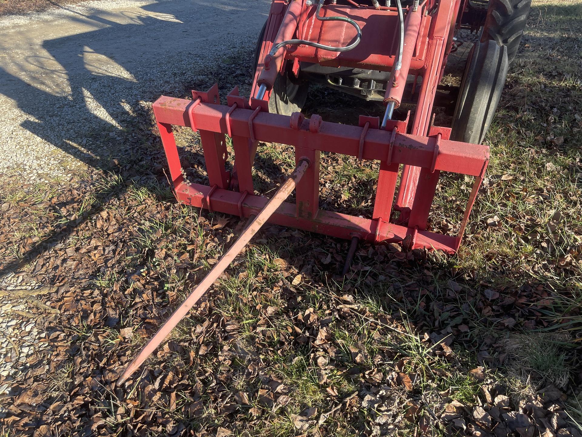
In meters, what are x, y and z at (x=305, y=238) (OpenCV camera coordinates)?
(0.13, 0.17, 3.44)

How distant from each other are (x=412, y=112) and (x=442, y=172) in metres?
1.43

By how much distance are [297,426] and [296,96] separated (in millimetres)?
3931

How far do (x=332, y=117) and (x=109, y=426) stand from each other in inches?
171

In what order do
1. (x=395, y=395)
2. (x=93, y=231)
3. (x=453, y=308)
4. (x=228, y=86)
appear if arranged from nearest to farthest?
(x=395, y=395)
(x=453, y=308)
(x=93, y=231)
(x=228, y=86)

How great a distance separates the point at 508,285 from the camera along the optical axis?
2.97 metres

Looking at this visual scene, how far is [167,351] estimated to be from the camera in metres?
2.65

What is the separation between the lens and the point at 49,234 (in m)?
3.59

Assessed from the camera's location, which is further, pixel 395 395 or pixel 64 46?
pixel 64 46

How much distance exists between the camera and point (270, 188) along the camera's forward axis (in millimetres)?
4055

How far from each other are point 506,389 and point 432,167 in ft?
4.73

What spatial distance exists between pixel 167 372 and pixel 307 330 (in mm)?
970

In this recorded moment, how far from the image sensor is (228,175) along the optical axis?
366cm

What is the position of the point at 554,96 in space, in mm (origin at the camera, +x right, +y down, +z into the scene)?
(3621, -1670, 5328)

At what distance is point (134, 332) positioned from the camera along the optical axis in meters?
2.77

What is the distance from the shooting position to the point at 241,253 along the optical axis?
3320 millimetres

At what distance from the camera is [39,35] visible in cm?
825

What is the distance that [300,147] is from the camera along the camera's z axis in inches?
113

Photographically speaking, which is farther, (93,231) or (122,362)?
(93,231)

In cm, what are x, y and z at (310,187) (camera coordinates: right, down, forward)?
(16, -25, 310)

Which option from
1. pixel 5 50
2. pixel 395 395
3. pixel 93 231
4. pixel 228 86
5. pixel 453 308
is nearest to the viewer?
pixel 395 395

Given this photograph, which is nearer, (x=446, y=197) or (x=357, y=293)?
(x=357, y=293)

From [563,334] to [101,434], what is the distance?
9.79 feet
